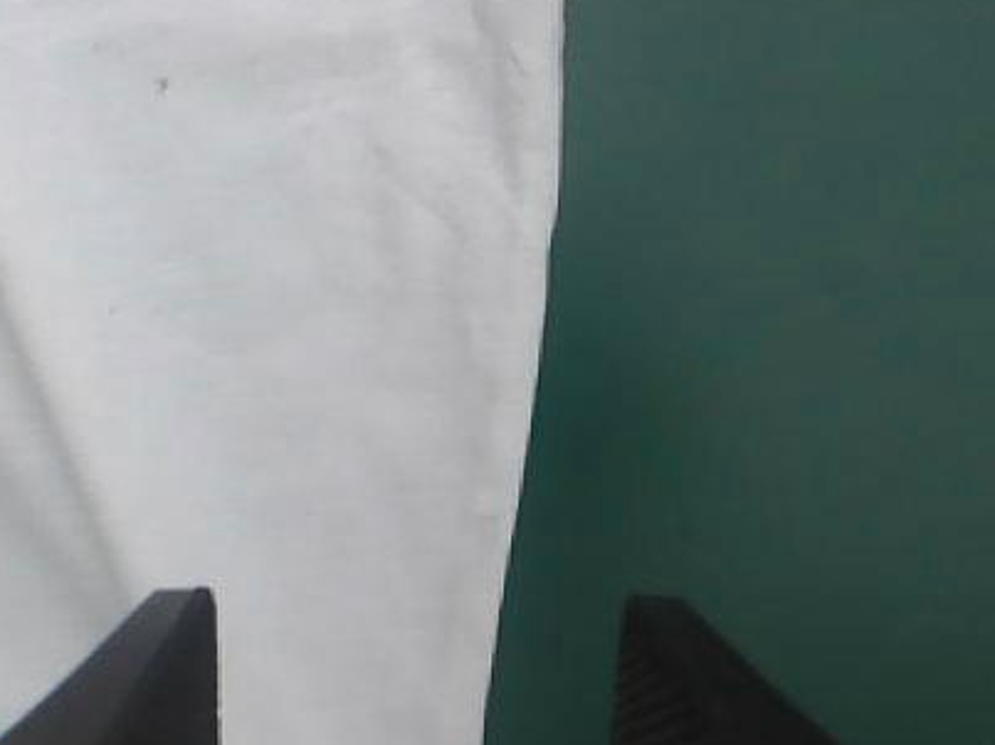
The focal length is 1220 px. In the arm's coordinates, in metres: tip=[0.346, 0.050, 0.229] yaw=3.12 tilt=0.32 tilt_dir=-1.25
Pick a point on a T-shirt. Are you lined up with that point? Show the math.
T-shirt: pixel (62, 196)
Going straight down, the gripper lands at: (479, 473)
Offset right in the picture ≈ -0.092 m
Offset up in the picture ≈ 0.057 m
Picture right, in the arm's axes = (cos(yaw), sin(yaw)) = (cos(3.12), sin(3.12)) = (-1.000, 0.022)
Picture up, in the arm's axes = (-sin(yaw), cos(yaw)) = (-0.022, -1.000)
Move = offset right × picture right + offset up × picture up = -0.092 × (-1.000, 0.022) + 0.057 × (-0.022, -1.000) = (0.091, -0.059) m
Goal = tip + move = (0.346, 0.050) + (0.091, -0.059) = (0.437, -0.009) m
Distance to move = √(0.091² + (-0.059)²) = 0.108 m
Lined up (within 0.02 m)? 0.108 ≥ 0.02, so no
